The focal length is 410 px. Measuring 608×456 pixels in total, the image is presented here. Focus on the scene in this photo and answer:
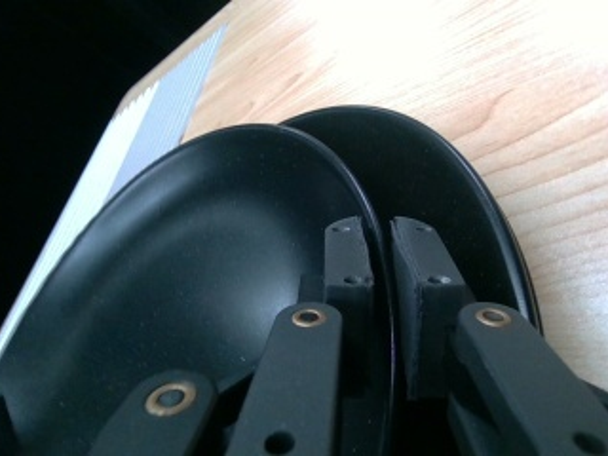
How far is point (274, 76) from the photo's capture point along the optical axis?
0.314m

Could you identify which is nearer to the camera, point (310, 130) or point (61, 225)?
point (310, 130)

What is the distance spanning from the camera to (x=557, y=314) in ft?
0.348

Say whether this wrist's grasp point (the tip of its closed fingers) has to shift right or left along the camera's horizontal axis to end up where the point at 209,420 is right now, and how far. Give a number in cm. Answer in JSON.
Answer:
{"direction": "left", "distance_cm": 3.2}

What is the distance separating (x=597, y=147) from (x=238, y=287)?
141mm

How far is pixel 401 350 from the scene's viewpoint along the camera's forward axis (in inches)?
3.32

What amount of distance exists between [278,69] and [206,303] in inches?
7.93

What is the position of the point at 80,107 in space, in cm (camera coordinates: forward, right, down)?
(107.9, -55.2, -30.1)

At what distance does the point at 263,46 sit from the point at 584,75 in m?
0.285

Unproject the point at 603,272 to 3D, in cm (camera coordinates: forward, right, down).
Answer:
(10.2, 8.0, 1.2)

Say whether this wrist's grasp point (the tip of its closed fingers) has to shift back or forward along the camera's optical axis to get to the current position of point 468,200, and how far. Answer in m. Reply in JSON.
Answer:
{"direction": "back", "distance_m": 0.018}

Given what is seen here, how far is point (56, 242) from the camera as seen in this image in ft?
1.805

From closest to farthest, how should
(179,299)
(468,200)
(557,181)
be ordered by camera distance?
(468,200), (557,181), (179,299)

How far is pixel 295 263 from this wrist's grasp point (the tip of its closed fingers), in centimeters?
5.5

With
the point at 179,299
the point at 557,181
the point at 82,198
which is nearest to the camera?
the point at 557,181

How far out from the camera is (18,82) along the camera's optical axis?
97.8cm

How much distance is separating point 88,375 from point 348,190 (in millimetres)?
158

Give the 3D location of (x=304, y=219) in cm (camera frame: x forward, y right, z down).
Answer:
(15.9, 0.1, -0.3)

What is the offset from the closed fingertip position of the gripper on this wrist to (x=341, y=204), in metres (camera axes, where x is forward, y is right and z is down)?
(0.022, -0.007, -0.014)

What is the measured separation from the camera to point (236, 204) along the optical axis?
0.189m

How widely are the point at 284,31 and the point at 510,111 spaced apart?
251mm

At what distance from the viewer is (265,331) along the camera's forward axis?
16.1cm

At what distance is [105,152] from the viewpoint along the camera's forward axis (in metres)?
0.595

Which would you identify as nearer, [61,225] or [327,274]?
[327,274]

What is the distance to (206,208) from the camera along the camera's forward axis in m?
0.201

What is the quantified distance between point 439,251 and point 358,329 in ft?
0.078
